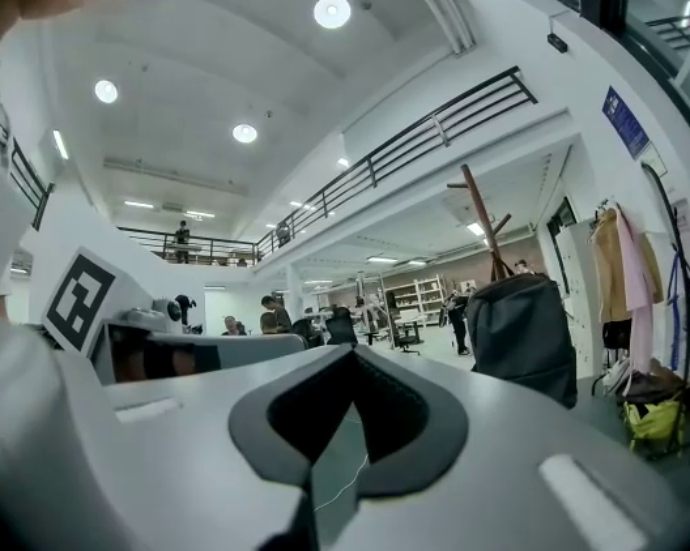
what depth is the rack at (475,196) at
about 62.9 cm
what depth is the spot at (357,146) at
about 347.2 cm
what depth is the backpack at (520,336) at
about 43.1 cm
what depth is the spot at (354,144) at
about 352.8 cm
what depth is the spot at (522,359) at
about 41.7 cm
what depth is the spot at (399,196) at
about 253.4 cm
